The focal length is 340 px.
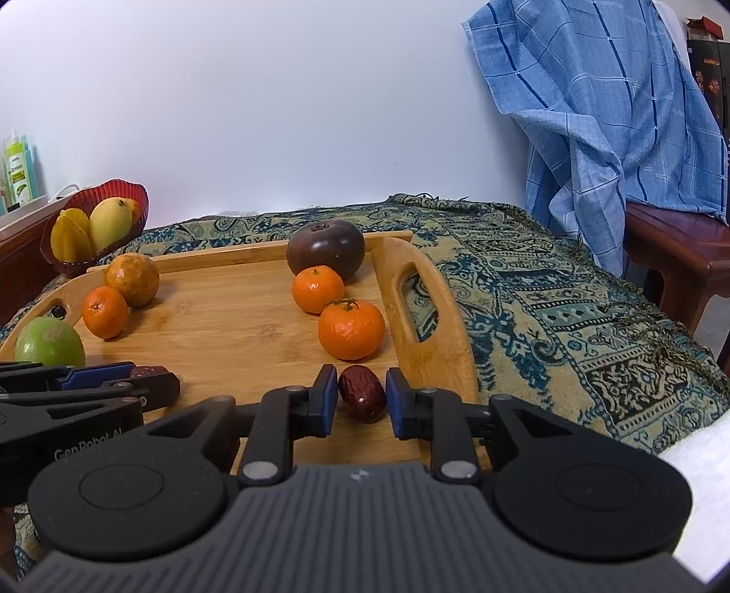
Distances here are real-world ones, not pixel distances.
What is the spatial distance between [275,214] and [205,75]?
343 mm

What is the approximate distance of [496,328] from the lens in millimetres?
232

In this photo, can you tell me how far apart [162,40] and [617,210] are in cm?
91.8

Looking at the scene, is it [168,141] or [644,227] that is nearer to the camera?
[644,227]

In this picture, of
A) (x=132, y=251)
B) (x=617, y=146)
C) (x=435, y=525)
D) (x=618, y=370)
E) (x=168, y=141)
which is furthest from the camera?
(x=168, y=141)

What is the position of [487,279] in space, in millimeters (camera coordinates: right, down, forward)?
(115, -11, 296)

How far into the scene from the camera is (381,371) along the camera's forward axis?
0.632 feet

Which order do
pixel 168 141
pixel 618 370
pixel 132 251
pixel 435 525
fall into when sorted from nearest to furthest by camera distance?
pixel 435 525 < pixel 618 370 < pixel 132 251 < pixel 168 141

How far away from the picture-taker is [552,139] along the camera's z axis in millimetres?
559

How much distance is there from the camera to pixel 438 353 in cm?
17.5

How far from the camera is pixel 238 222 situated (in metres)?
0.47

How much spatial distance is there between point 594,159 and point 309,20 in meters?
0.57

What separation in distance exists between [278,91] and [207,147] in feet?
0.60

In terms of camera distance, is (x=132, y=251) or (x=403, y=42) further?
(x=403, y=42)

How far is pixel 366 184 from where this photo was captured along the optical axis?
0.67 m

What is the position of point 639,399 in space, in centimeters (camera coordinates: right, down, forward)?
(18.3, 7.1, 16.0)

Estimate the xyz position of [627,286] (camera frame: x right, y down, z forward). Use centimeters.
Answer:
(30.1, -0.6, 30.0)

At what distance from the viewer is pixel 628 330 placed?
223mm

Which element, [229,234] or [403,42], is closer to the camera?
[229,234]

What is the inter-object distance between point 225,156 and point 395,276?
1.744 feet

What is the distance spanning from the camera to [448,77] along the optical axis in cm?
57.4

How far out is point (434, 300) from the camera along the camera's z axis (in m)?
0.21

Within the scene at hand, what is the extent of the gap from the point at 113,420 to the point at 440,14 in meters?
0.77
